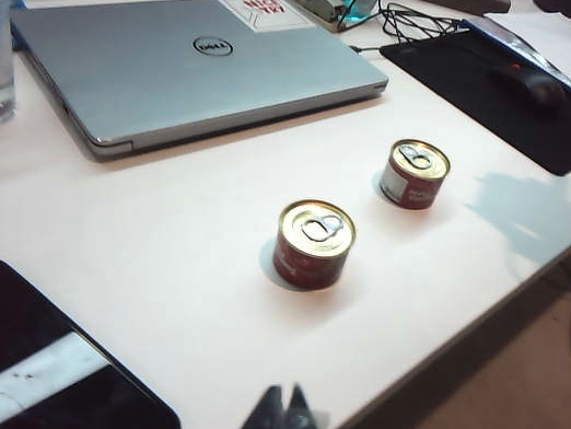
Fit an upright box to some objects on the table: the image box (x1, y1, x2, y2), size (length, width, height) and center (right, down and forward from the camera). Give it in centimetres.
1. small tin can: [273, 199, 356, 289], [5.1, 4.9, 3.8], [1.9, 2.3, 35.2] cm

